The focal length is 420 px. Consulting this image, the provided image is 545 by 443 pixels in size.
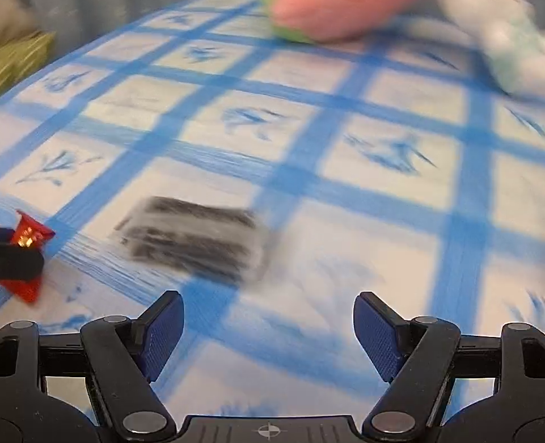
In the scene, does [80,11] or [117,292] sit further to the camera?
[80,11]

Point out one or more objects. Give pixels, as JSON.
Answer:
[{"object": "dark clear-wrapped snack packet", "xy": [193, 240]}]

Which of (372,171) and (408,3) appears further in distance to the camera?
(408,3)

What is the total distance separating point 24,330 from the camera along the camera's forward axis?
0.08 metres

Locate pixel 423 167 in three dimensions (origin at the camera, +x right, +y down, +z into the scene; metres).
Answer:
(0.105, -0.037, 0.280)

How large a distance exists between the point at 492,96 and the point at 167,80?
317 millimetres

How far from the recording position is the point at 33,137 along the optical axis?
0.33 metres

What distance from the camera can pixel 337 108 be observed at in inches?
13.37

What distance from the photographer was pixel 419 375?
0.235 ft

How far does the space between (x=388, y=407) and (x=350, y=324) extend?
137mm

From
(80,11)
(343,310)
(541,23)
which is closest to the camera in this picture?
(343,310)

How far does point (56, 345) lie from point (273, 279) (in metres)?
0.15

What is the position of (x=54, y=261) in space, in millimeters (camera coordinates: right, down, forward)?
(-130, 25, 230)

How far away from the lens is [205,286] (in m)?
0.22

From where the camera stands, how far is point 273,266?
225mm

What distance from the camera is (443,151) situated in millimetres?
293

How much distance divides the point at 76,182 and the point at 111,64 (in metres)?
0.22

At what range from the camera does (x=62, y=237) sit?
24.3cm
